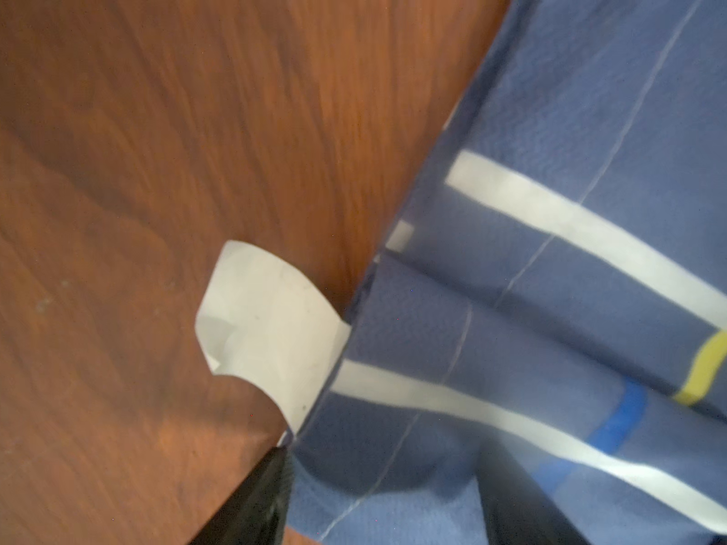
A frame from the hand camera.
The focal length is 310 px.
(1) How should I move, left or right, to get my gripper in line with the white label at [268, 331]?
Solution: left
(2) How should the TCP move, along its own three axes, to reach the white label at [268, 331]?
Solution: 0.035 m left; 0.034 m up; 0.010 m forward
